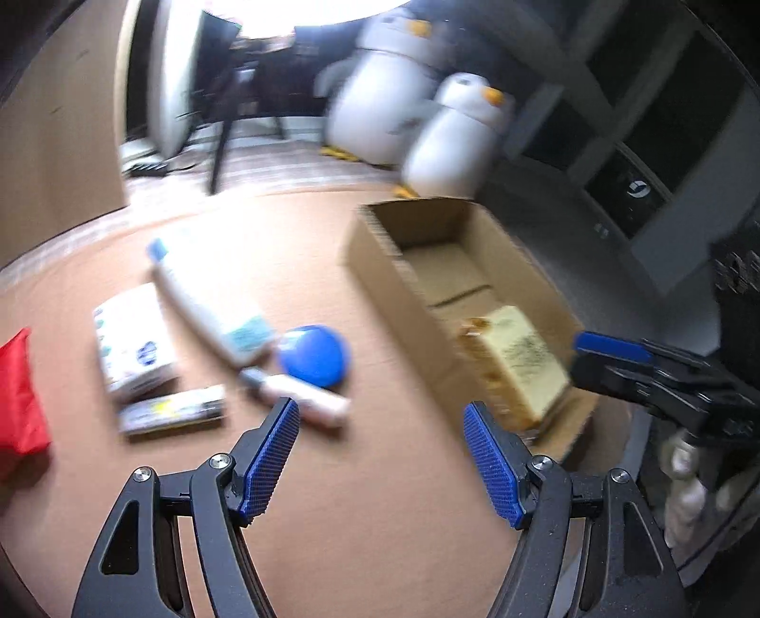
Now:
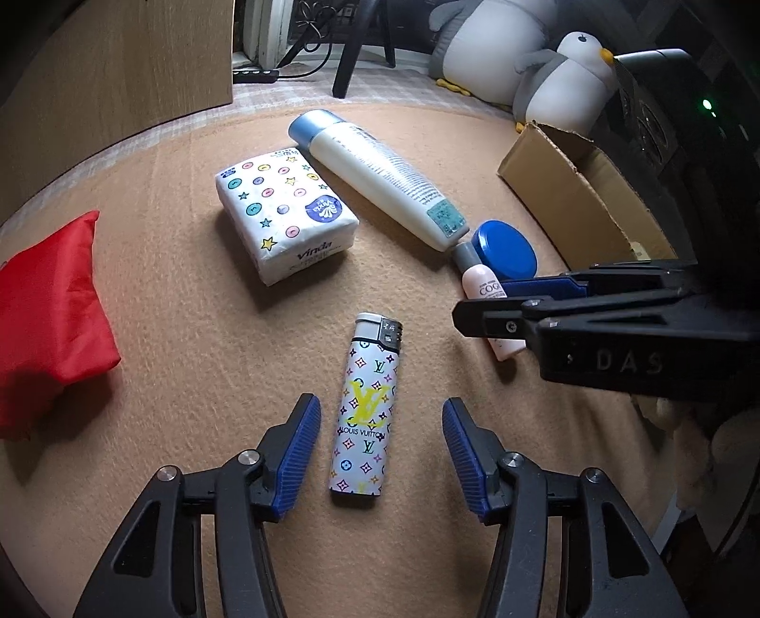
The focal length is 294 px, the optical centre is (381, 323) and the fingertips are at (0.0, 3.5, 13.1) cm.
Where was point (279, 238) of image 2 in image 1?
[119, 377]
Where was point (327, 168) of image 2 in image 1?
[166, 295]
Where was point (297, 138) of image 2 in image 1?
[154, 260]
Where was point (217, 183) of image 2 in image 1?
[93, 319]
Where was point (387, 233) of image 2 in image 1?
[204, 353]
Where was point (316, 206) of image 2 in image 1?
[143, 352]
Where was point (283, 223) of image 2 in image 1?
[121, 365]
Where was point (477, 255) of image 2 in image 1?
[280, 364]
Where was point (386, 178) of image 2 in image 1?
[199, 308]
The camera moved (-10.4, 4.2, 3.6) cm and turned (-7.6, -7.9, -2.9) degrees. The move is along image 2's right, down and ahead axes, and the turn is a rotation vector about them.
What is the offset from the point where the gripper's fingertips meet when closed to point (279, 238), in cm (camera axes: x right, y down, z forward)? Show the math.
Same point in image 1: (119, 377)
Lens distortion: too large to triangulate
Estimated depth: about 11.9 cm
Right of the camera: about -4.5 cm
Down from the camera: about -3.7 cm
From the fingertips = (right, down, depth) - fingertips = (-4.5, -3.7, 11.9) - (0.0, 3.5, 13.1) = (-4.5, -7.2, -1.2) cm
Is that point where the fingertips would close? no
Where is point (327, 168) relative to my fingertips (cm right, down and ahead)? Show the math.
Same point in image 1: (166, 295)
Lens distortion: too large to triangulate
Estimated depth: about 16.8 cm
Right of the camera: about -3.5 cm
Down from the camera: about -10.0 cm
From the fingertips = (right, down, depth) - fingertips = (-3.5, -10.0, 16.8) - (0.0, 3.5, 13.1) = (-3.5, -13.5, 3.7) cm
Is that point where the fingertips would close? no
